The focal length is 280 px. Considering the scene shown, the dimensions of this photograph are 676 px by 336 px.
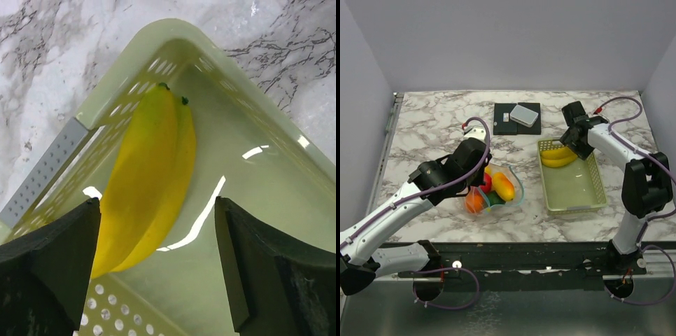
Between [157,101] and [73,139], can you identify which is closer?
[73,139]

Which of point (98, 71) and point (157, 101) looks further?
point (98, 71)

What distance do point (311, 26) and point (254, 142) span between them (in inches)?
3.22

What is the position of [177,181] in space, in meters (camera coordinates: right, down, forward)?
(0.006, 0.009, 0.186)

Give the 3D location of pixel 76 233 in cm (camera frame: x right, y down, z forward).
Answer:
(-3.7, 2.6, 11.1)

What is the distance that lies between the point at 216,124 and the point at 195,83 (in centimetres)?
3.3

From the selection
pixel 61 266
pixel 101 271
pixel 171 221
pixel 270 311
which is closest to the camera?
pixel 270 311

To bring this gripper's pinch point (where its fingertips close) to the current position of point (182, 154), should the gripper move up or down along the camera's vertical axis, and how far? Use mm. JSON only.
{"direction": "up", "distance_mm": 29}

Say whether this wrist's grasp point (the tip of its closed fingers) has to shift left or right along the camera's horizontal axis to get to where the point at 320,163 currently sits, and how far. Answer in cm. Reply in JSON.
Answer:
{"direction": "right", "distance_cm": 7.1}

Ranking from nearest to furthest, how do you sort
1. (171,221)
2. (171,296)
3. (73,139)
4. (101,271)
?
(73,139), (101,271), (171,221), (171,296)

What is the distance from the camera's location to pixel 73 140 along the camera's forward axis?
0.434 feet

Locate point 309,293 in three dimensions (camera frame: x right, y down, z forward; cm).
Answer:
(2.7, 2.4, 5.2)

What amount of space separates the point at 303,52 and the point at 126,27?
0.395 feet

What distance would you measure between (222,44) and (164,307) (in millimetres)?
236

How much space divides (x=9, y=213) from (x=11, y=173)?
10.6 cm

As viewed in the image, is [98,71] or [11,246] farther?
[98,71]

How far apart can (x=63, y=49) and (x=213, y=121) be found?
12.2cm

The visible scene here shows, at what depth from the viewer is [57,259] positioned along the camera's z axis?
0.092 metres

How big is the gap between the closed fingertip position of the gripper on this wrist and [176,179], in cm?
4.0

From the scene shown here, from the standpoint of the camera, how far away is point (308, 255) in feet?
0.233

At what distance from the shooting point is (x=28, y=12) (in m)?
0.196

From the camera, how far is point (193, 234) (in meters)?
0.233

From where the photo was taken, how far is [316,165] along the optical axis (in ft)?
0.392

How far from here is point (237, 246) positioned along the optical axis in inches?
4.09

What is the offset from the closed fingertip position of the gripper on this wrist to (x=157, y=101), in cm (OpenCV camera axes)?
(-0.1, -5.8, 0.9)

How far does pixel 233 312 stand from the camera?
0.369ft

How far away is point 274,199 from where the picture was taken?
0.212m
